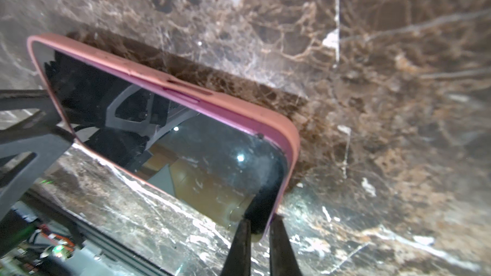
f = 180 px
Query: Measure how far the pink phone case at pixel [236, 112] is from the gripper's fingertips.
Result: 5.9 centimeters
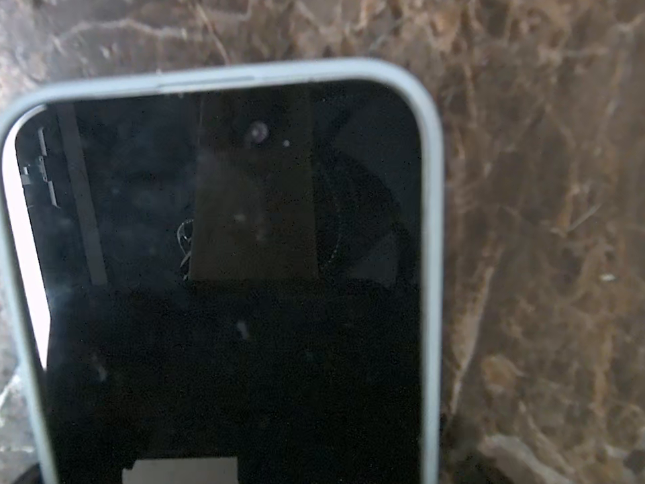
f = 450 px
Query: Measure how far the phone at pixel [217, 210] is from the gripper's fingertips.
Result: 5.4 centimeters
